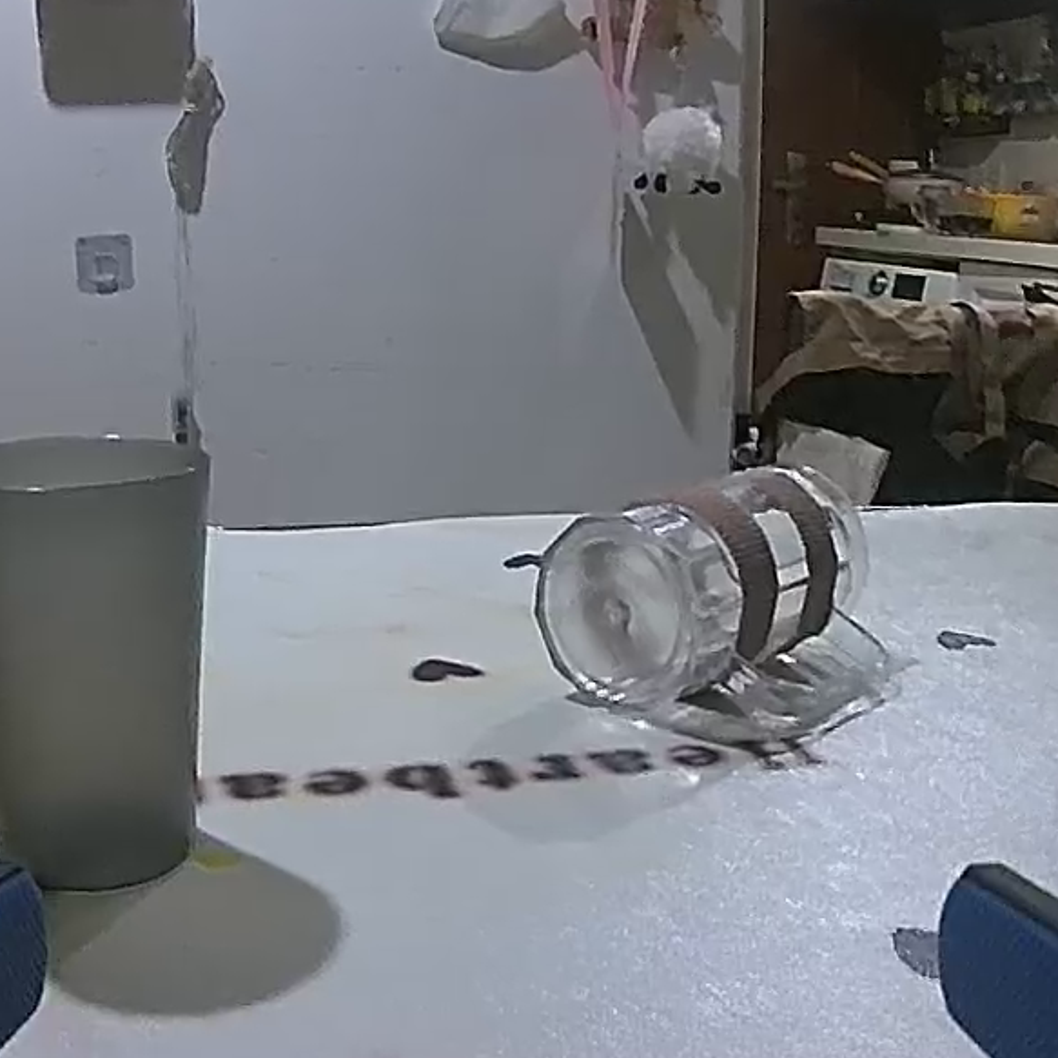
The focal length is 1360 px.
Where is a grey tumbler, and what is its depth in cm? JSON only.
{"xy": [66, 539], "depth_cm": 31.9}
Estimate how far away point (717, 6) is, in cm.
131.5
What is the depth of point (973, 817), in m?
0.398
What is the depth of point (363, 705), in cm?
48.7
